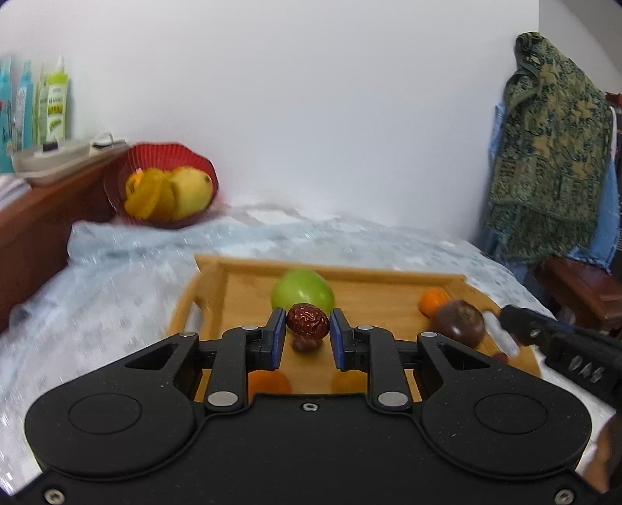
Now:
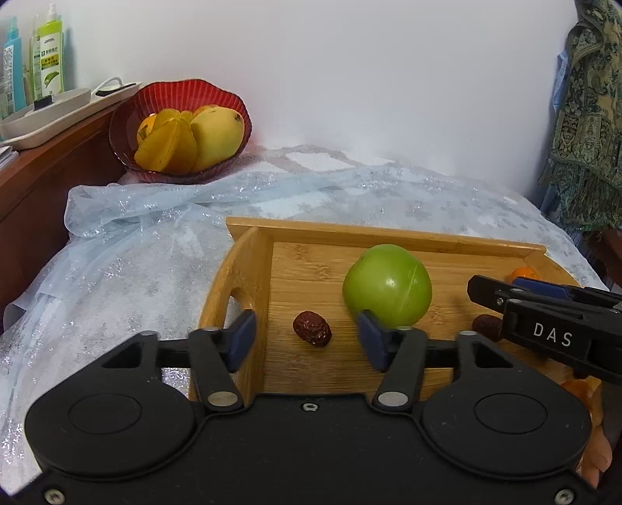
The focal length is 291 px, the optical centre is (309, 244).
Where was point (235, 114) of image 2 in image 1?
[205, 175]
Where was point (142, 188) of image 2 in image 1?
[131, 229]
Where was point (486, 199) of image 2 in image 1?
[419, 244]
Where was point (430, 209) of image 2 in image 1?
[361, 253]
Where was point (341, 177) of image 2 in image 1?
[289, 229]
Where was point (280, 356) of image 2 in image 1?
hidden
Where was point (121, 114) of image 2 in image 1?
[113, 166]
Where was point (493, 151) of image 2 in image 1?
[434, 202]
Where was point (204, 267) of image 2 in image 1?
[177, 288]
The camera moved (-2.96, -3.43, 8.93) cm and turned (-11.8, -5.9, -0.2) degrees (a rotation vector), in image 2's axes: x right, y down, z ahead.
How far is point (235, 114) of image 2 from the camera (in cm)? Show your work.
In image 1: (205, 175)
Lens distortion: too large to triangulate
Estimated depth ≈ 35.0 cm
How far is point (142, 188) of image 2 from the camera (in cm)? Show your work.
In image 1: (131, 229)
Lens distortion: too large to triangulate
Estimated depth ≈ 27.7 cm
